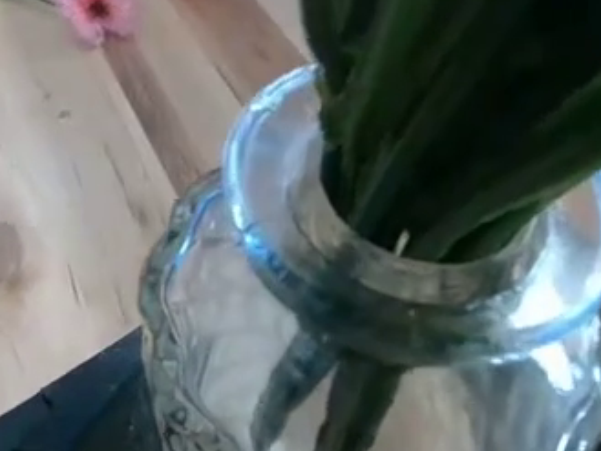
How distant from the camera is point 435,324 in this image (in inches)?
2.39

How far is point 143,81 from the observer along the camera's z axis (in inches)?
10.45

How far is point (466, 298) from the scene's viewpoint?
0.062 meters

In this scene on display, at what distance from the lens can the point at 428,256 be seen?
6.1cm

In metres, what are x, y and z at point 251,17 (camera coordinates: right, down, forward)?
(-0.026, -0.107, 0.306)

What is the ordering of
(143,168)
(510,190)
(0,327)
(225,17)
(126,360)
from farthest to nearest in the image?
(225,17) → (143,168) → (0,327) → (126,360) → (510,190)

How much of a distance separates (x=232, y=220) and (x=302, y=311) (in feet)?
0.042

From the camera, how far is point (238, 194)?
0.213 feet

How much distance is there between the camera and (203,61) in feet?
0.915

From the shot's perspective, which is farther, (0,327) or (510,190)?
(0,327)

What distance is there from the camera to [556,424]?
6.4 centimetres

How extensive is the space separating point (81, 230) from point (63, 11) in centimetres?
12.5

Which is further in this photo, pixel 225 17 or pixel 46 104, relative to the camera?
pixel 225 17

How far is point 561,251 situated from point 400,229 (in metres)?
0.020

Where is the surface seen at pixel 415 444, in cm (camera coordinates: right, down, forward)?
(1.2, 2.3, 6.2)

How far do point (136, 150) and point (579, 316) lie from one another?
0.664 feet

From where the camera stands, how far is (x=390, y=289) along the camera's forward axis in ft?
0.199

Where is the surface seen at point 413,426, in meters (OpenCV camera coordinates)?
(0.012, 0.021, 0.062)

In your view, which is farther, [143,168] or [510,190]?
[143,168]

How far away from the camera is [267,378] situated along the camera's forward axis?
63 millimetres

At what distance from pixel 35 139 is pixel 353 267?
0.210 metres

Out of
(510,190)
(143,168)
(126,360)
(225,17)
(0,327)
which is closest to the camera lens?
(510,190)
